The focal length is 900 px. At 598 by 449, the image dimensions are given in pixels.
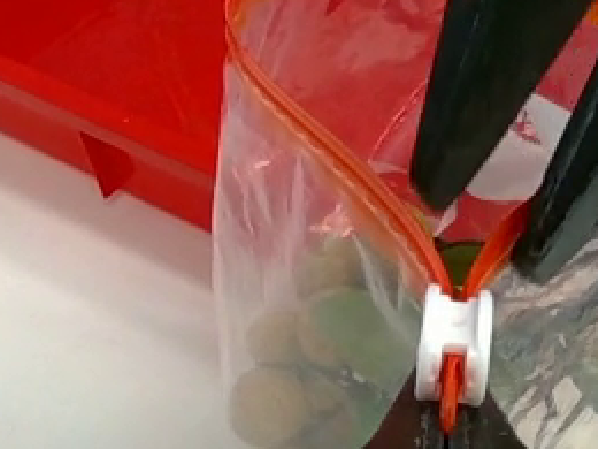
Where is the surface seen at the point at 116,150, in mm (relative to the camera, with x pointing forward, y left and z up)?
(467, 87, 35)

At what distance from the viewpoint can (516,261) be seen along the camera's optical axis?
0.460 feet

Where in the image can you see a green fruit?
(343, 337)

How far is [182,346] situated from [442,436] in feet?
1.106

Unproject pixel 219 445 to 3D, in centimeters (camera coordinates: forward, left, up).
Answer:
(40.2, 3.4, -9.7)

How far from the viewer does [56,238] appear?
490 millimetres

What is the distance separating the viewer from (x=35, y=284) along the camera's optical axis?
0.472 metres

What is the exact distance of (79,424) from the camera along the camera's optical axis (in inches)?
16.38

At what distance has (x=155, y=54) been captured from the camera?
22.86 inches

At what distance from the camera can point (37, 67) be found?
0.578m

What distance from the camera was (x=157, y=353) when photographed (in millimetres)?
437

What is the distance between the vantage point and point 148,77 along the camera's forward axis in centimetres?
56.6

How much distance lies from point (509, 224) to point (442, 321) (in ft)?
0.084

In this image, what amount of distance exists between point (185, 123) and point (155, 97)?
0.096ft
